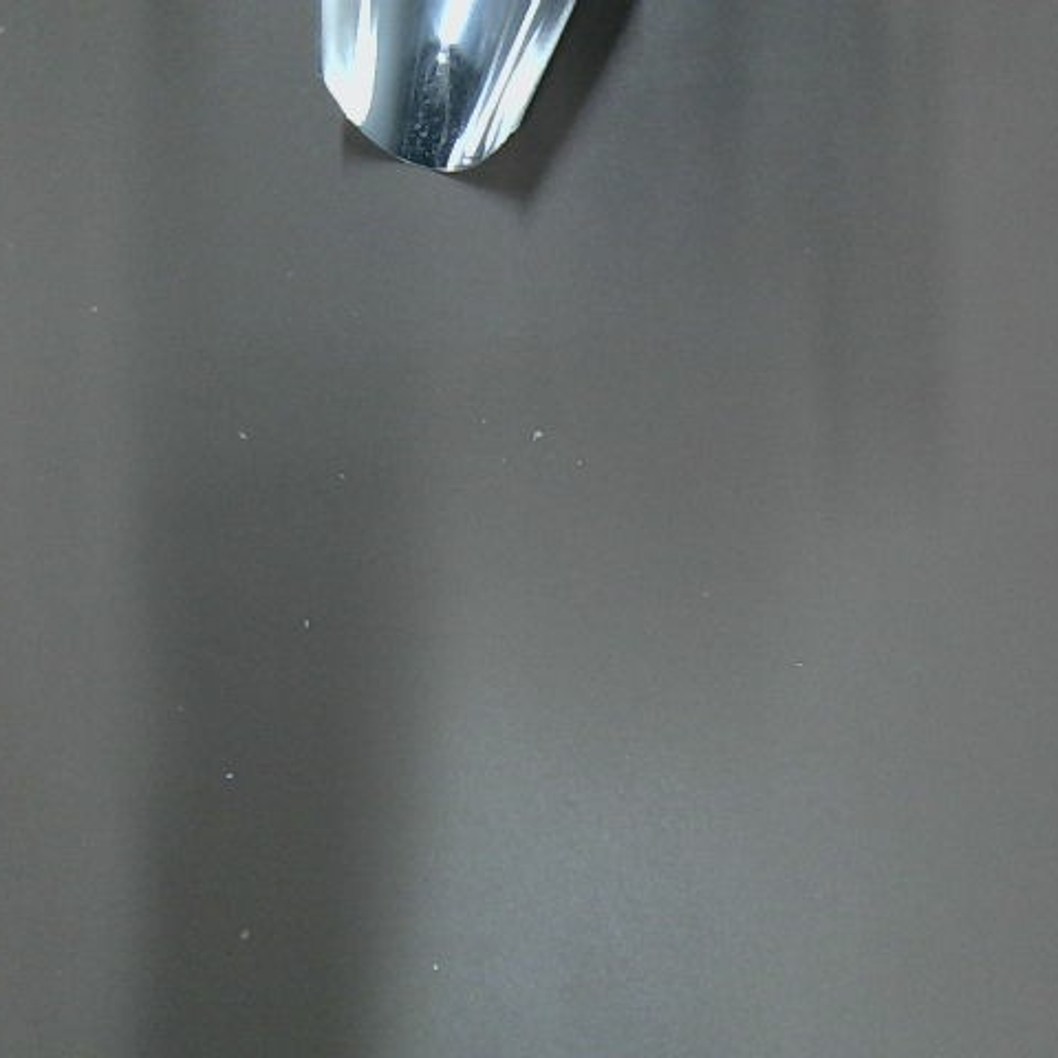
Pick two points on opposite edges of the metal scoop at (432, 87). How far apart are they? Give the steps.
Physical size ≈ 7.2 cm
Edges: (325, 87), (538, 87)
Apparent size = 538 - 325 = 213 px
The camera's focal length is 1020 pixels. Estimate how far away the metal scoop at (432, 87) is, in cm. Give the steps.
Depth = focal length · physical size / apparent size = 1020 · 7.2 / 213 = 34.5 cm
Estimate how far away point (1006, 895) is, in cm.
35.5
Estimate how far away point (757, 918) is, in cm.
35.6
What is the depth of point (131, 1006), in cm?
35.7
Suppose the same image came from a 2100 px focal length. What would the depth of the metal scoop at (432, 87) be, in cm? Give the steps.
Depth = focal length · physical size / apparent size = 2100 · 7.2 / 213 = 71.0 cm
